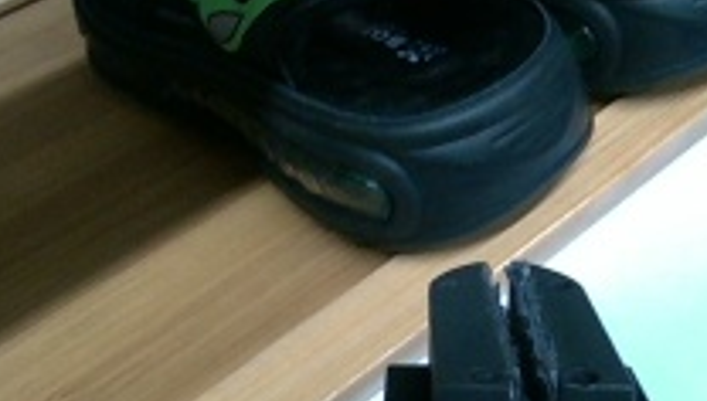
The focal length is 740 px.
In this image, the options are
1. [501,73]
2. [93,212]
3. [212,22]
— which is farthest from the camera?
[93,212]

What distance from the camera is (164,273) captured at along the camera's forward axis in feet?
0.59

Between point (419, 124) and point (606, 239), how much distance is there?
0.06 metres

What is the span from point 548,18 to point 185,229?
10.1cm

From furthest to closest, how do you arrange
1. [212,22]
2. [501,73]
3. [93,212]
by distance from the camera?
[93,212] > [212,22] > [501,73]

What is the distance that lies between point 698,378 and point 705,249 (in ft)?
0.12

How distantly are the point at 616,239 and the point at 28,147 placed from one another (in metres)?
0.17

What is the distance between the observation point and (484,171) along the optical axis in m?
0.15

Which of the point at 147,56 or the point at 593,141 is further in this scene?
the point at 147,56

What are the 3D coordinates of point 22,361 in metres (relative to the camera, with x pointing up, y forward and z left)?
(-0.036, 0.168, 0.073)

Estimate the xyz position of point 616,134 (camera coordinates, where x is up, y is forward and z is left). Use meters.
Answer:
(0.016, 0.178, -0.065)

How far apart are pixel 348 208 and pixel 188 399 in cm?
5.2

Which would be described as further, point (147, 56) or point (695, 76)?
point (147, 56)

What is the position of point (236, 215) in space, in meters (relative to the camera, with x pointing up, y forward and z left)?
(-0.004, 0.189, 0.029)

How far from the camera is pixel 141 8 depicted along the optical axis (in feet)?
0.66

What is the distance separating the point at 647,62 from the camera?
6.89 inches

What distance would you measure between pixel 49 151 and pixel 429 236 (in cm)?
12.1

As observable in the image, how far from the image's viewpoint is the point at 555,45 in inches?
6.37

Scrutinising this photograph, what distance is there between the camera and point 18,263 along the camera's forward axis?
7.49 inches

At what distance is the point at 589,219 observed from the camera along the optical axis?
0.17 m

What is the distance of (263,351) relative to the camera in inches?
6.07

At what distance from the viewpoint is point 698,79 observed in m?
0.19

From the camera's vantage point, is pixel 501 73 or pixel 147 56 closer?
pixel 501 73
